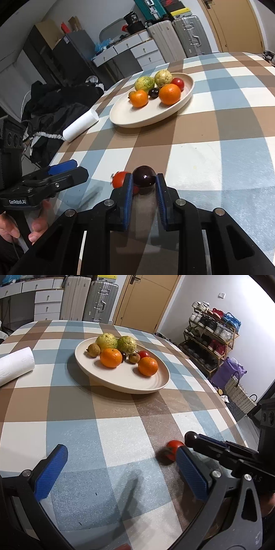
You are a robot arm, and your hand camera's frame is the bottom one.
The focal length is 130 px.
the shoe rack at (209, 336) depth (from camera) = 133.2 cm
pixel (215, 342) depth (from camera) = 118.3 cm
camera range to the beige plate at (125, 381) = 23.1 cm
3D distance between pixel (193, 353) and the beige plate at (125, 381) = 163.3 cm
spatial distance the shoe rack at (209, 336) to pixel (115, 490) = 191.7 cm
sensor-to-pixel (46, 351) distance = 21.0 cm
